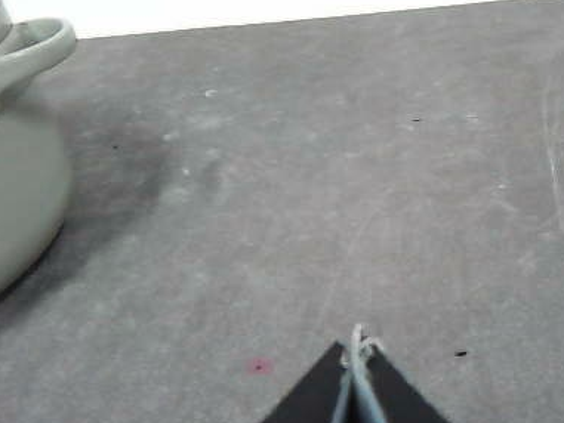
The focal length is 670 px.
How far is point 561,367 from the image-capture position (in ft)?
0.87

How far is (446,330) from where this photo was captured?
11.55 inches

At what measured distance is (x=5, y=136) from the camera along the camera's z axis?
1.089 feet

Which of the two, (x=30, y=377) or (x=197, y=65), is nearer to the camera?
(x=30, y=377)

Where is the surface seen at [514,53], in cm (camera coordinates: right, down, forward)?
(20.2, -13.8, 56.7)

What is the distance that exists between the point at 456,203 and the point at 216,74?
307 mm

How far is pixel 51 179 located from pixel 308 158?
0.535 feet

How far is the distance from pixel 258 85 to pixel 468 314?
13.29 inches

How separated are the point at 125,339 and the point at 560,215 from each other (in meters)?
0.24

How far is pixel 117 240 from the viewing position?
15.71 inches

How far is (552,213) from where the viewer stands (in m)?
0.36

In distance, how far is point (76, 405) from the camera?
0.957ft

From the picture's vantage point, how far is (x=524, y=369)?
10.52 inches

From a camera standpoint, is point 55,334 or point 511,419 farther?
point 55,334

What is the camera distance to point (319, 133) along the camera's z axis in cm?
48.5

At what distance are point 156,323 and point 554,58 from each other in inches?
15.90

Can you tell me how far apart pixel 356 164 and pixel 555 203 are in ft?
0.43

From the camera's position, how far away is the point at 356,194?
0.41 metres

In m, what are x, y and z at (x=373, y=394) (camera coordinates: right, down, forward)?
(0.014, 0.028, 0.102)

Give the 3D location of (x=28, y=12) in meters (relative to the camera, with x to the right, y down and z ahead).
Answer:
(-0.265, -0.211, 0.752)

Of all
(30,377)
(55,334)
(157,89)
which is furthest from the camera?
(157,89)

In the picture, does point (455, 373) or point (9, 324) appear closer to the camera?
point (455, 373)

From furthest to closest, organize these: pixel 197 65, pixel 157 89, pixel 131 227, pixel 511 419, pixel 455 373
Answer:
pixel 197 65, pixel 157 89, pixel 131 227, pixel 455 373, pixel 511 419
